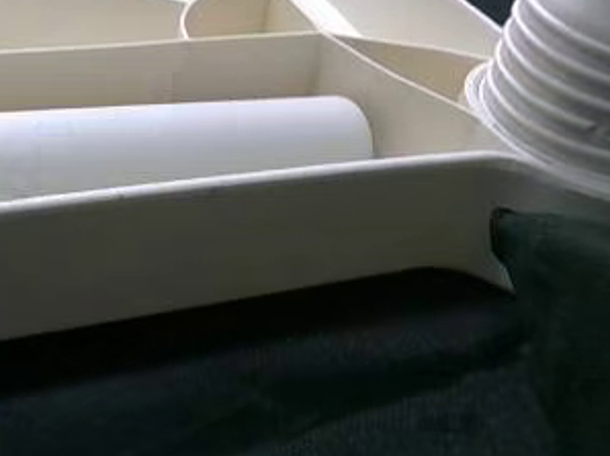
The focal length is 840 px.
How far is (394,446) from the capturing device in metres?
0.16

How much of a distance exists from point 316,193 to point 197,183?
0.082 ft

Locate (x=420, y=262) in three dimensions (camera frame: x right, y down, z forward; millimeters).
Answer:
(25, 7, 194)

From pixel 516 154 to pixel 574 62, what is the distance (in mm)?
22

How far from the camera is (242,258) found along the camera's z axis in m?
0.17

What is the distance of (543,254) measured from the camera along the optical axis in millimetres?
99

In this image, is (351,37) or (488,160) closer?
(488,160)

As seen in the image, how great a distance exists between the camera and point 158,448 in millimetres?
152

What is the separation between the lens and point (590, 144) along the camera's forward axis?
0.586ft

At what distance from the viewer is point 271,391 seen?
0.17 meters

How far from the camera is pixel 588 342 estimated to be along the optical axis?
0.09 metres

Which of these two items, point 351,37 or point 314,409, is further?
point 351,37

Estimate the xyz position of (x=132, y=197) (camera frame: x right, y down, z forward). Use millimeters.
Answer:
(-30, -5, 145)

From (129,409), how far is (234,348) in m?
0.03

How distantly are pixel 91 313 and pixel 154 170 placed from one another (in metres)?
0.03

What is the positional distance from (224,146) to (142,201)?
0.121ft

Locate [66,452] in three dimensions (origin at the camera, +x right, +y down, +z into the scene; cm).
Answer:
(-4.2, 4.0, 14.8)

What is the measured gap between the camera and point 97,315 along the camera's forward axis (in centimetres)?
16.5

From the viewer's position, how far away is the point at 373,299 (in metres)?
0.19

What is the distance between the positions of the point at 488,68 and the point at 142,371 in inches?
4.11
